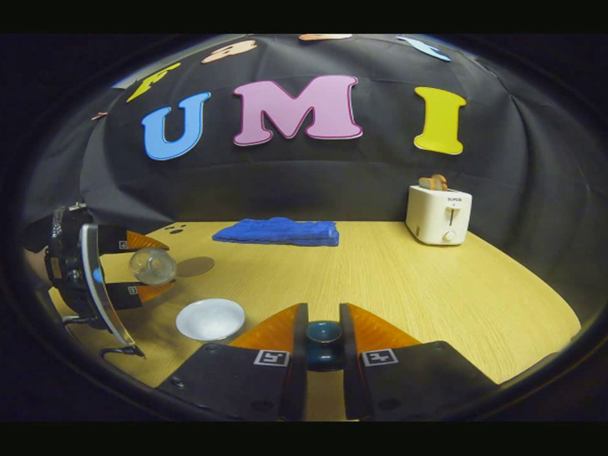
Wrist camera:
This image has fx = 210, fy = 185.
larger camera distance point (422, 272) or point (265, 256) - point (265, 256)
3D distance between point (265, 256) and point (422, 272) - 340 mm
deeper of point (429, 322) and point (327, 356) - point (429, 322)
point-to-point distance point (166, 339)–point (288, 196) - 568 mm
depth at point (166, 339) - 190 mm
point (288, 196) depth estimate - 660 mm
